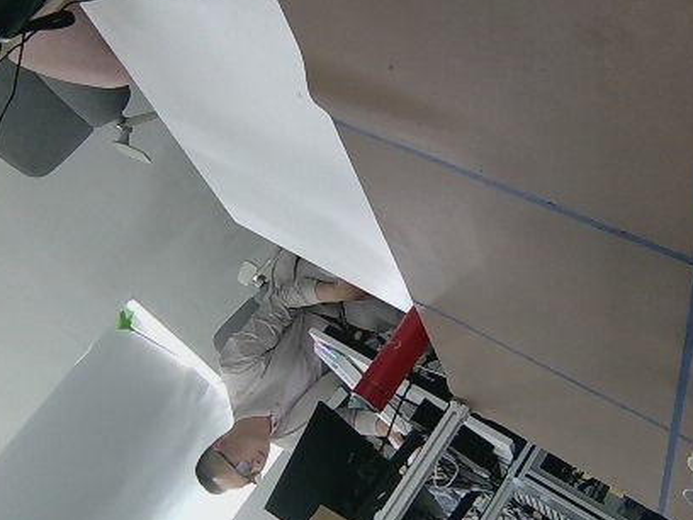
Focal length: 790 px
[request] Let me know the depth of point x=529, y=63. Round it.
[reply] Approx. 56 cm.
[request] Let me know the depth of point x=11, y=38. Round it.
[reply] Approx. 113 cm.
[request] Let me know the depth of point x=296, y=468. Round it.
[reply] Approx. 217 cm.
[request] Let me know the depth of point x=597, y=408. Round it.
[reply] Approx. 105 cm.
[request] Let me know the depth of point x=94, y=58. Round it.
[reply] Approx. 145 cm.
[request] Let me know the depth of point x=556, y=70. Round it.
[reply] Approx. 55 cm.
